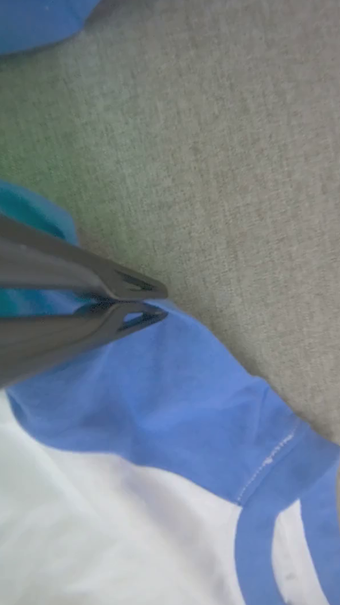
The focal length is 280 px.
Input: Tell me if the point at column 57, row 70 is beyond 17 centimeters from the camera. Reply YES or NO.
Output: NO
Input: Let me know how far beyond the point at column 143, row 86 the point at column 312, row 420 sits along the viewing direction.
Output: by 2.9 centimeters
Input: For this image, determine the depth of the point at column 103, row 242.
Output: The camera is 10.1 centimeters from the point at column 103, row 242.
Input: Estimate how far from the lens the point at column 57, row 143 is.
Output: The depth is 9.4 centimeters.
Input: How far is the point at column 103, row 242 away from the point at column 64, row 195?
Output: My estimate is 2.1 centimeters.
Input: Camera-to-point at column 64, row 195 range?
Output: The depth is 9.8 centimeters.
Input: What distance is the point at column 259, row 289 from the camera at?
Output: Around 10.6 centimeters.
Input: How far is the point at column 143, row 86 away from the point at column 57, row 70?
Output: About 2.9 centimeters apart.
